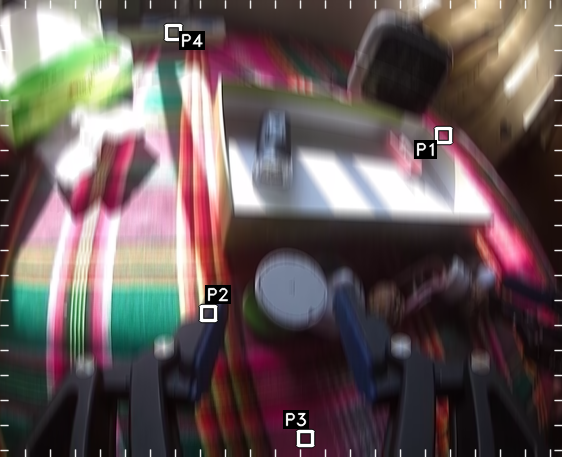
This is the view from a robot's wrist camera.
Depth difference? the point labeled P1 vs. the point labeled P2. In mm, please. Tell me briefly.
My estimate is 289 millimeters.
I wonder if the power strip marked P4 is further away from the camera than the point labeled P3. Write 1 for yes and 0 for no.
1
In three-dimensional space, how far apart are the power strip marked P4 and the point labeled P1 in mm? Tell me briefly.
Around 447 millimeters, point to point.
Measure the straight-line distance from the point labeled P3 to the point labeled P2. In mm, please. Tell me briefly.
They're about 81 millimeters apart.
